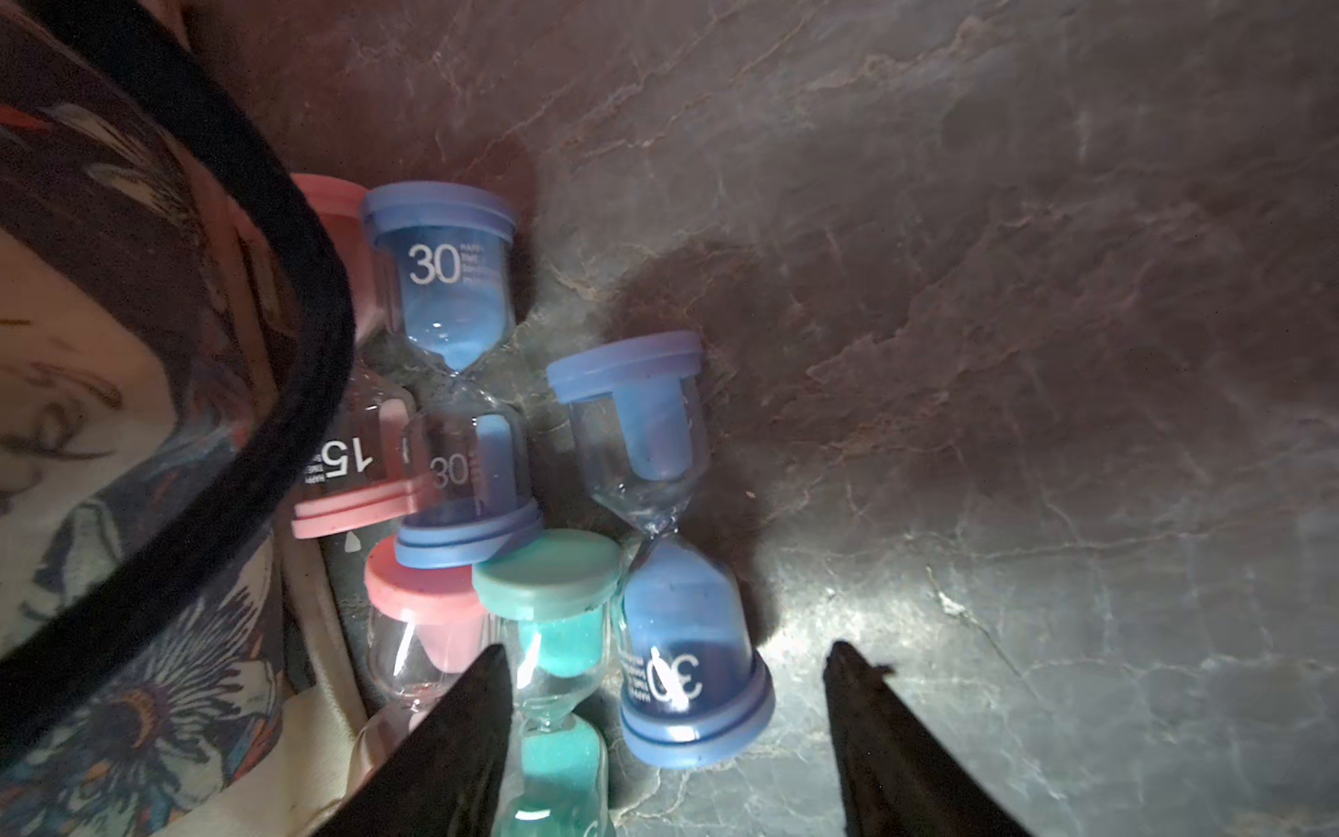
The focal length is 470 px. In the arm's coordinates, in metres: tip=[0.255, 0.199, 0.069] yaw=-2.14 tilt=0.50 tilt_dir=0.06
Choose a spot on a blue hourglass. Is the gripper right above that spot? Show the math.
Blue hourglass: at (671, 580)
Spot straight below the gripper: (702, 606)
Offset right in the image ≈ -0.010 m
Offset up in the image ≈ 0.006 m
Image right, in the arm's axes = (cos(yaw), sin(yaw)) = (cos(-2.14), sin(-2.14)) = (-0.539, -0.842)
Image up, in the arm's axes = (-sin(yaw), cos(yaw)) = (0.842, -0.539)
Move = offset right × image right + offset up × image up = -0.010 × (-0.539, -0.842) + 0.006 × (0.842, -0.539) = (0.010, 0.005) m
Goal = tip + move = (0.255, 0.199) + (0.010, 0.005) = (0.265, 0.204) m
Distance to move = √(0.010² + 0.005²) = 0.011 m
Lined up (within 0.02 m)? 0.011 < 0.02, so yes
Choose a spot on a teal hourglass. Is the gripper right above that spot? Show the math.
Teal hourglass: at (558, 624)
Spot straight below the gripper: (702, 606)
Offset right in the image ≈ -0.040 m
Offset up in the image ≈ -0.008 m
Image right, in the arm's axes = (cos(yaw), sin(yaw)) = (cos(-2.14), sin(-2.14)) = (-0.539, -0.842)
Image up, in the arm's axes = (-sin(yaw), cos(yaw)) = (0.842, -0.539)
Move = offset right × image right + offset up × image up = -0.040 × (-0.539, -0.842) + (-0.008) × (0.842, -0.539) = (0.015, 0.038) m
Goal = tip + move = (0.255, 0.199) + (0.015, 0.038) = (0.270, 0.237) m
Distance to move = √(0.015² + 0.038²) = 0.041 m
Lined up (within 0.02 m)? 0.041 ≥ 0.02, so no
